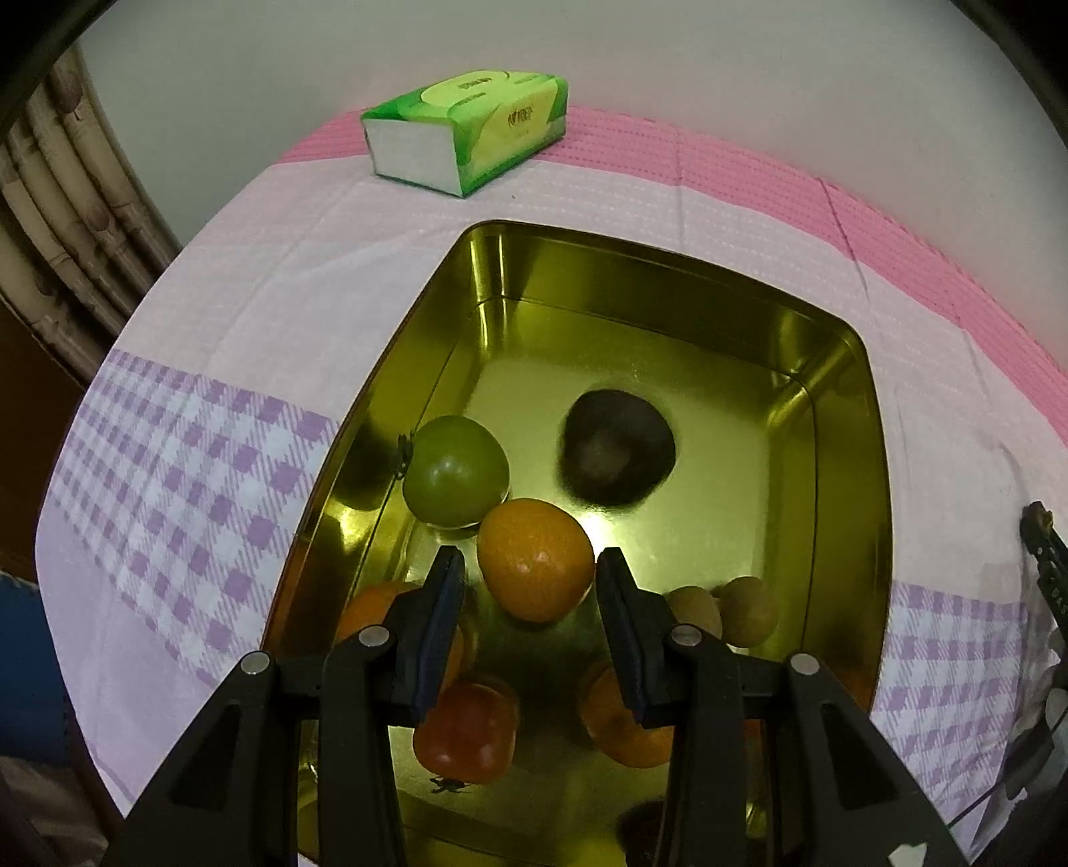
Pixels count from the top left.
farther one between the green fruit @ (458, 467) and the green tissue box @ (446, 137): green tissue box
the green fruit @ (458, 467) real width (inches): 1.3
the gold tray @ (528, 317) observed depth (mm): 187
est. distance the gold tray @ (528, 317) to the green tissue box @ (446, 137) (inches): 5.6
